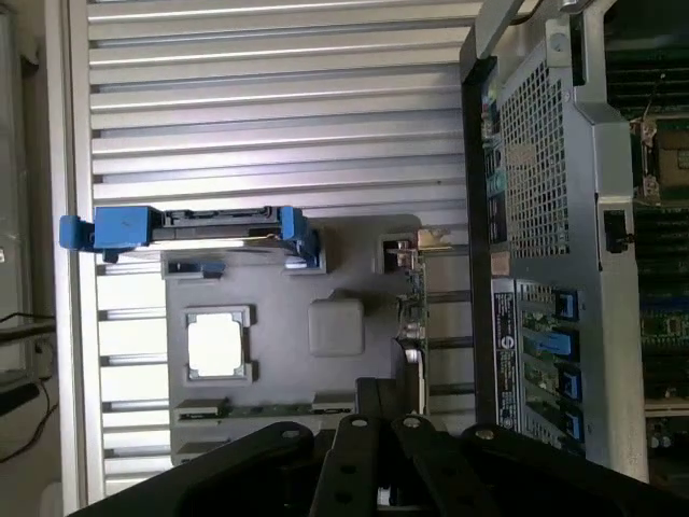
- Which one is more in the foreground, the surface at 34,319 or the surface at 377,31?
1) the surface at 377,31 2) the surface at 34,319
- 1
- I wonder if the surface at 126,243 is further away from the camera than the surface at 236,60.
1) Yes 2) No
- 2
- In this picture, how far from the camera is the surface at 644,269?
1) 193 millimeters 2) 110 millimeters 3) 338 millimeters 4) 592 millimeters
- 3
